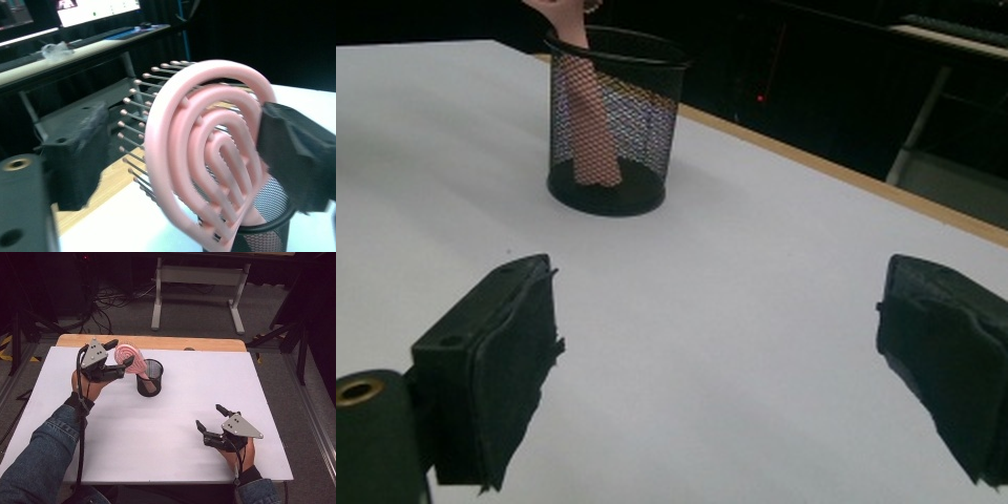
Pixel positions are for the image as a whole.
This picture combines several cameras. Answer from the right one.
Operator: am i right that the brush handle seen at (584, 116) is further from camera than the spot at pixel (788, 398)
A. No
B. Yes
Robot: B. Yes
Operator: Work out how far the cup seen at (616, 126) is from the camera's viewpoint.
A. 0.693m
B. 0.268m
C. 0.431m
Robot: B. 0.268m
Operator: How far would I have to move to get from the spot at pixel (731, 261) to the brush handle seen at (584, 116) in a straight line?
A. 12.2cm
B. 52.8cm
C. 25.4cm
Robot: A. 12.2cm
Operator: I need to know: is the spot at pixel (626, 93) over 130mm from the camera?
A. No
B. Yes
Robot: B. Yes
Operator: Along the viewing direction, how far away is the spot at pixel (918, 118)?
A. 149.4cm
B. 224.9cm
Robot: A. 149.4cm
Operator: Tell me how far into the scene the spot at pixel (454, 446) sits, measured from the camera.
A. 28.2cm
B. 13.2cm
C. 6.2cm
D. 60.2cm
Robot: C. 6.2cm
